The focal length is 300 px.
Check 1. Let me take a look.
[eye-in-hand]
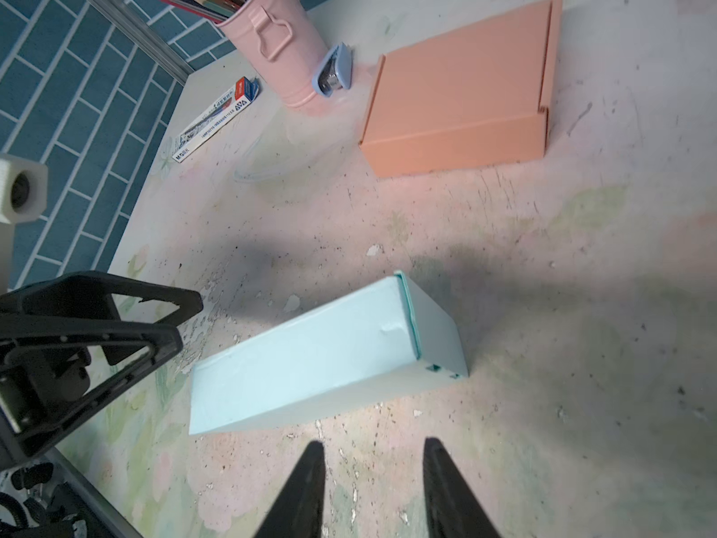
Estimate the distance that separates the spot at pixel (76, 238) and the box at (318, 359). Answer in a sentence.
The estimated distance from the box at (318, 359) to the spot at pixel (76, 238) is 68.8 cm.
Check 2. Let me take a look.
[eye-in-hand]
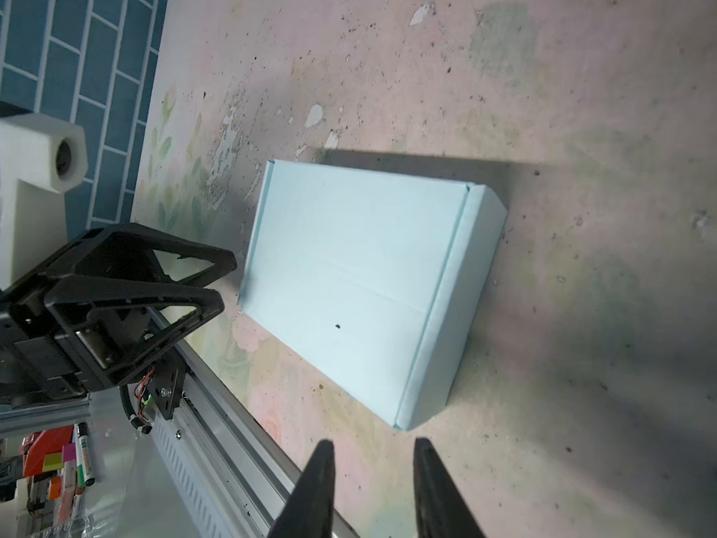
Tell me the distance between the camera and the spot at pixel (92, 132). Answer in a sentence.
The z-distance from the camera to the spot at pixel (92, 132) is 57.0 cm.
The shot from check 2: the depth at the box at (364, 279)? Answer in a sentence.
The estimated depth of the box at (364, 279) from the camera is 14.9 cm.
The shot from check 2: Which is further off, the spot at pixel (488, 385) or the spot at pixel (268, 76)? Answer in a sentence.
Of the spot at pixel (488, 385) and the spot at pixel (268, 76), the camera is farther from the spot at pixel (268, 76).
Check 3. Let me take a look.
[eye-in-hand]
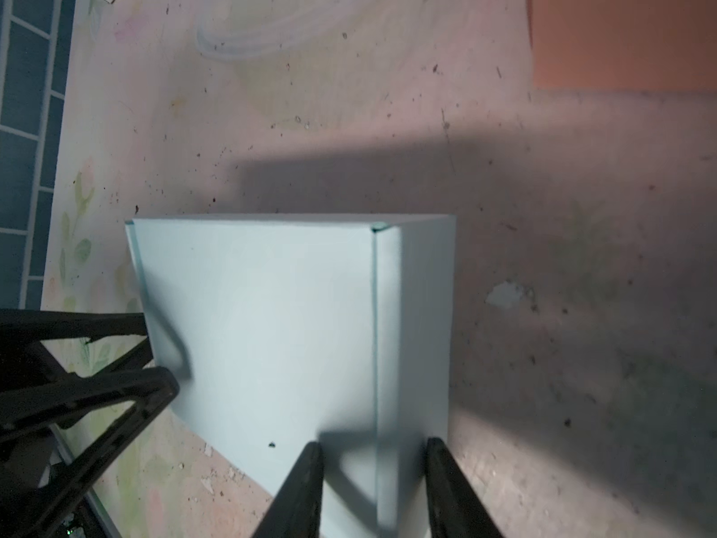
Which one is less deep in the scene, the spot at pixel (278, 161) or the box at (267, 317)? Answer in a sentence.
Depth-wise, of the spot at pixel (278, 161) and the box at (267, 317), the nearer is the box at (267, 317).
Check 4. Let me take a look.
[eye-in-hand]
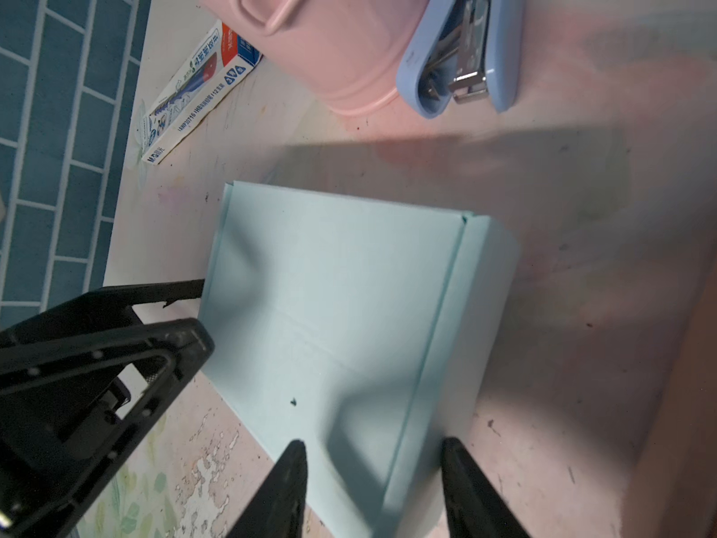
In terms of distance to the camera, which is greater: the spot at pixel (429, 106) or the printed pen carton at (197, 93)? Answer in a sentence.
When the spot at pixel (429, 106) and the printed pen carton at (197, 93) are compared by camera distance, the farther is the printed pen carton at (197, 93).
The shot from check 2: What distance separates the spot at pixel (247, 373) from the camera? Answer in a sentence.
The distance from the camera to the spot at pixel (247, 373) is 28.2 cm.
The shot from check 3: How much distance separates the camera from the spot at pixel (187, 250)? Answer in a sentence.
Seen from the camera, the spot at pixel (187, 250) lies at a depth of 13.1 cm.
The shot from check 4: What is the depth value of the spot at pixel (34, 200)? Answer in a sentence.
Seen from the camera, the spot at pixel (34, 200) lies at a depth of 41.8 cm.
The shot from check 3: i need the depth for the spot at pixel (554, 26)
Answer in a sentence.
The camera is separated from the spot at pixel (554, 26) by 9.1 cm.
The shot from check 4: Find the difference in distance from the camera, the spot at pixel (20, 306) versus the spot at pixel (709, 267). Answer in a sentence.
Depth-wise, the spot at pixel (20, 306) exceeds the spot at pixel (709, 267) by 34.0 cm.
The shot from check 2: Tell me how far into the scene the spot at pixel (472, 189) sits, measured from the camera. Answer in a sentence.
The spot at pixel (472, 189) sits 12.1 cm from the camera.
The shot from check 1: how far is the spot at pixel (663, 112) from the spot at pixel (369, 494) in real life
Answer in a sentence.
Taking depth into account, the spot at pixel (369, 494) and the spot at pixel (663, 112) are 32.4 cm apart.
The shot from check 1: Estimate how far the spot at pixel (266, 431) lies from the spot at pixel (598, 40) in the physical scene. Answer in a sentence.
A string stretched from the spot at pixel (598, 40) to the spot at pixel (266, 431) would measure 42.2 cm.
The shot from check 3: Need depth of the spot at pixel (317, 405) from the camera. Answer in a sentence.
In camera coordinates, the spot at pixel (317, 405) has a depth of 9.2 cm.
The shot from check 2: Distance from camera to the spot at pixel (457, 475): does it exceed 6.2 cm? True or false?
True.
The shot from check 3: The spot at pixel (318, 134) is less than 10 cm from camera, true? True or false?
False.
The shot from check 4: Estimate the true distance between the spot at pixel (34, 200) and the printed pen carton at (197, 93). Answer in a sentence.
The segment joining the spot at pixel (34, 200) and the printed pen carton at (197, 93) has a length of 32.4 cm.
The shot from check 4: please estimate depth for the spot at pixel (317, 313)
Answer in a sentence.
Looking through the camera, the spot at pixel (317, 313) is about 11.8 cm away.
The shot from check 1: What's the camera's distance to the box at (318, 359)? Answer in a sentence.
Along the camera's viewing axis, the box at (318, 359) is 15.0 cm out.
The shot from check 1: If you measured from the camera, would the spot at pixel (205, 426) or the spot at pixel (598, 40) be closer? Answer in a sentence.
The nearer to the camera, of the spot at pixel (205, 426) and the spot at pixel (598, 40), is the spot at pixel (205, 426).
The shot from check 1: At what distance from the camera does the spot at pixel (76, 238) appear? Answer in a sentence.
The photo places the spot at pixel (76, 238) at a depth of 59.8 cm.
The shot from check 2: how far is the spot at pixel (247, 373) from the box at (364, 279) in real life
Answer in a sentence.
Measured point to point, the box at (364, 279) and the spot at pixel (247, 373) are 19.1 cm apart.
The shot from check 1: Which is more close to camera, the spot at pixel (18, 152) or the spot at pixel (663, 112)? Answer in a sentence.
Checking the spot at pixel (18, 152) against the spot at pixel (663, 112), the one with less depth is the spot at pixel (663, 112).
